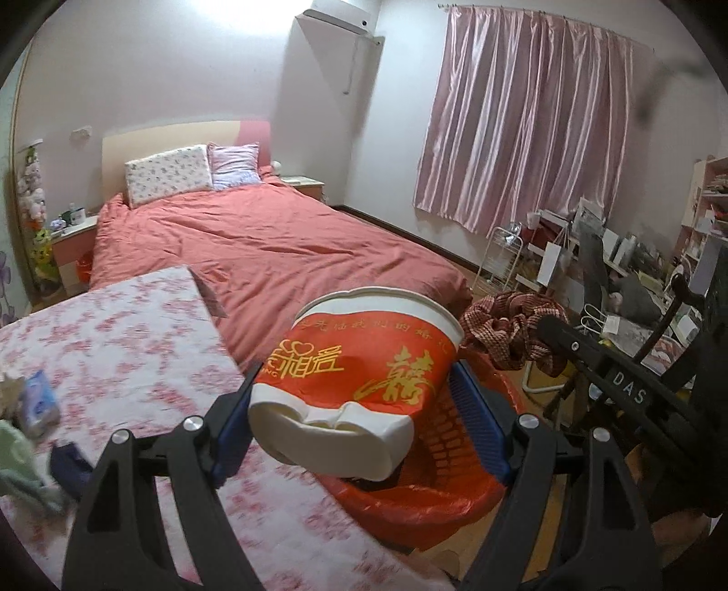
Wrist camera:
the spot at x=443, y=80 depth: 194 cm
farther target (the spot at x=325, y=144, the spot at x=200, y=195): the spot at x=325, y=144
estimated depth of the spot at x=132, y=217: 121 cm
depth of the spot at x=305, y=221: 144 cm
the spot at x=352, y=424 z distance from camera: 8 cm
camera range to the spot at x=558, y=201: 168 cm
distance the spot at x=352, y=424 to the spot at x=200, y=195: 208 cm
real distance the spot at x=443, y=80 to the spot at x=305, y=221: 198 cm
